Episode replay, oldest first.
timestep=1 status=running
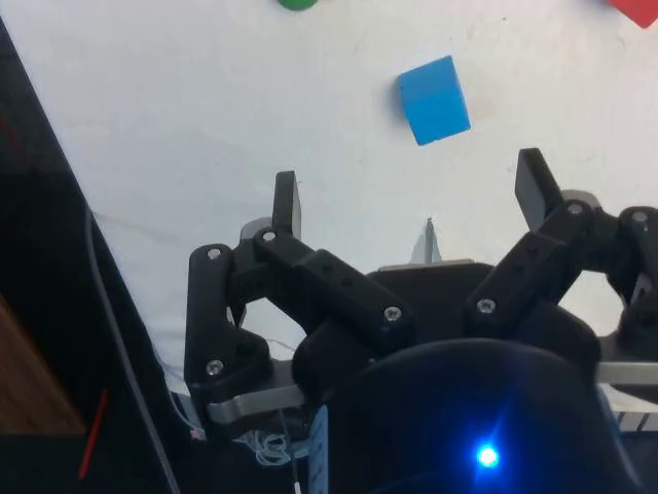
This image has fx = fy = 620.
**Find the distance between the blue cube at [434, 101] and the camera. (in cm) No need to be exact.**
approx. 54 centimetres

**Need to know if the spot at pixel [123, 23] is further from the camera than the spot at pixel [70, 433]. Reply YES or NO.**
NO

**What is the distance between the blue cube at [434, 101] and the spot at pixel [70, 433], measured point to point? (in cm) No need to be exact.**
approx. 93 centimetres

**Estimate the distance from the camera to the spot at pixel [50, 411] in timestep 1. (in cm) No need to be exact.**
approx. 108 centimetres

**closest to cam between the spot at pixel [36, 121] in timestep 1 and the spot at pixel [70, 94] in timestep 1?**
the spot at pixel [70, 94] in timestep 1

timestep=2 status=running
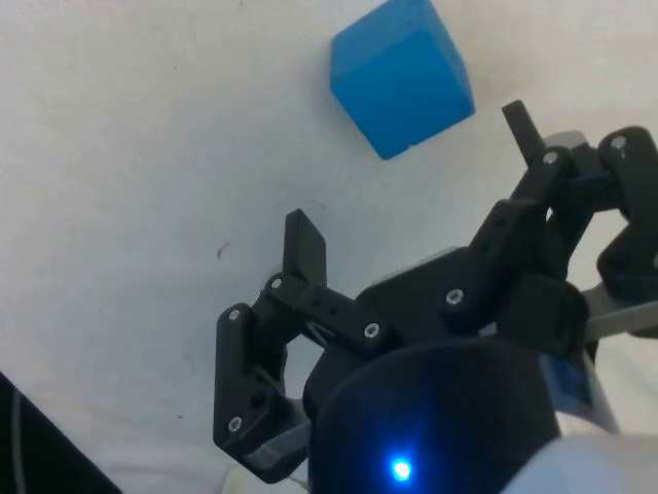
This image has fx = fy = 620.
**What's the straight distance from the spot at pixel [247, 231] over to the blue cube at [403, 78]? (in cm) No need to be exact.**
approx. 17 centimetres

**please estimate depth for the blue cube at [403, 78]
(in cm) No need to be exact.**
approx. 27 centimetres

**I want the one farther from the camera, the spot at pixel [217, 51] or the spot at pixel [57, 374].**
the spot at pixel [57, 374]

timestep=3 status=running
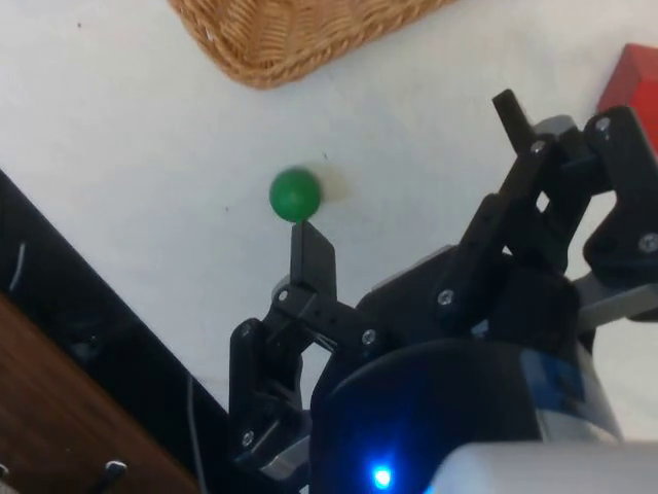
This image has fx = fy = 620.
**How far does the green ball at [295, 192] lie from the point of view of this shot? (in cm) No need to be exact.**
approx. 50 centimetres

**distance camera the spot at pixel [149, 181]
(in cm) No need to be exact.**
approx. 56 centimetres

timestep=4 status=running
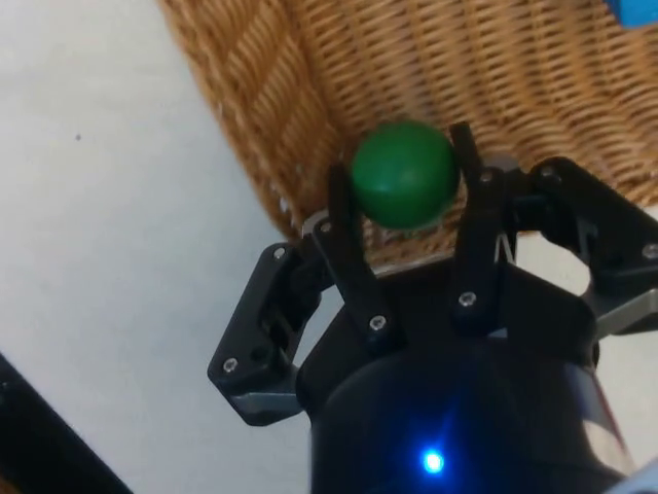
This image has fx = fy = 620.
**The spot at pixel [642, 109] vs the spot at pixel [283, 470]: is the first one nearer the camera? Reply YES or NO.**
YES

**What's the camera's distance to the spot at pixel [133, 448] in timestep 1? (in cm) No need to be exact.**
approx. 112 centimetres

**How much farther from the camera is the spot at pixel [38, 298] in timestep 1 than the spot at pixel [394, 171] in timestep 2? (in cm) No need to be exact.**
92 centimetres

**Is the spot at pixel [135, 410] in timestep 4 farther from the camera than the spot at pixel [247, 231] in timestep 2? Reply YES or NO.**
YES

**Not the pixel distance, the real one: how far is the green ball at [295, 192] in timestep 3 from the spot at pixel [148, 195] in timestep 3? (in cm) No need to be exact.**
approx. 16 centimetres

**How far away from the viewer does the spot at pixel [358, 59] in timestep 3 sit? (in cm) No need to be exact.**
approx. 45 centimetres

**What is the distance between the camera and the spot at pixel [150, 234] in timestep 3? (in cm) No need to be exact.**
approx. 60 centimetres

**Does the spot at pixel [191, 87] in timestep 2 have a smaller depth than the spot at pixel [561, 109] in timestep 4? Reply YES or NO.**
NO

